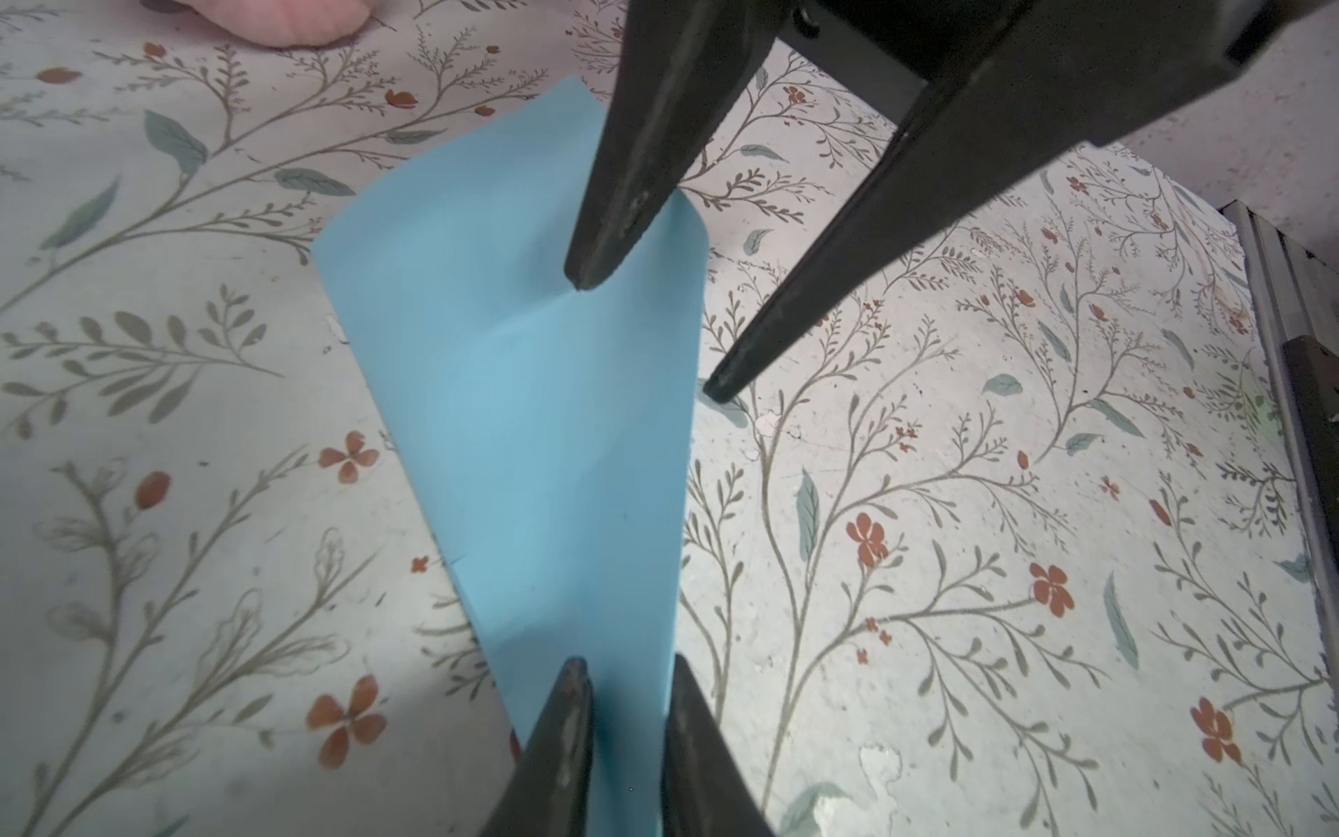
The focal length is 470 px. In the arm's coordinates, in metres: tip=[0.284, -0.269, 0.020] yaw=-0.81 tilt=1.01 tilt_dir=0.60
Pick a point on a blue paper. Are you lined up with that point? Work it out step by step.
Blue paper: at (532, 385)
Going straight down, the gripper lands at: (626, 686)
Offset right in the image ≈ -0.024 m
Offset up in the image ≈ 0.070 m
Image right, in the arm's axes = (cos(yaw), sin(yaw)) = (cos(-0.81), sin(-0.81)) = (0.689, -0.724)
Image up, in the arm's axes = (-sin(yaw), cos(yaw)) = (0.724, 0.689)
Move = offset right × image right + offset up × image up = -0.024 × (0.689, -0.724) + 0.070 × (0.724, 0.689) = (0.034, 0.066) m
Target = tip + move = (0.284, -0.269) + (0.034, 0.066) = (0.318, -0.203) m
Length of the move = √(0.034² + 0.066²) = 0.074 m
Lined up (within 0.02 m)? 0.074 ≥ 0.02, so no
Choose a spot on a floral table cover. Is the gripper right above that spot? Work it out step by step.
Floral table cover: at (997, 614)
Going straight down, the gripper lands at: (626, 686)
Offset right in the image ≈ 0.130 m
Offset up in the image ≈ 0.019 m
Image right, in the arm's axes = (cos(yaw), sin(yaw)) = (cos(-0.81), sin(-0.81)) = (0.689, -0.724)
Image up, in the arm's axes = (-sin(yaw), cos(yaw)) = (0.724, 0.689)
Move = offset right × image right + offset up × image up = 0.130 × (0.689, -0.724) + 0.019 × (0.724, 0.689) = (0.103, -0.081) m
Target = tip + move = (0.284, -0.269) + (0.103, -0.081) = (0.387, -0.350) m
Length of the move = √(0.103² + (-0.081)²) = 0.131 m
Lined up (within 0.02 m)? 0.131 ≥ 0.02, so no
